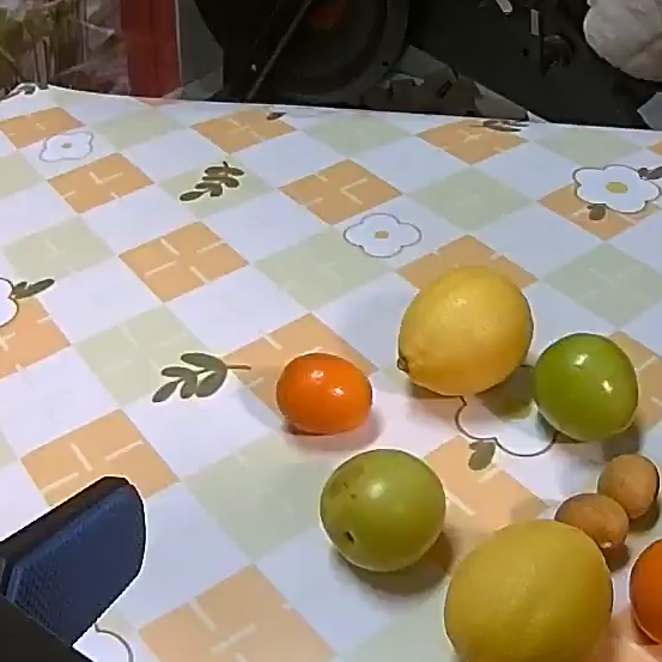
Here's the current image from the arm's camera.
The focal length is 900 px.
Query: Which way does the smooth round green fruit at pixel (384, 506) slide in the picture if it's pulled toward the lemon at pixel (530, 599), right or left?
Result: Right.
Query: In the camera view, does sliding the lemon toward the smooth round green fruit at pixel (384, 506) mean moving it left or right?
Result: Left.
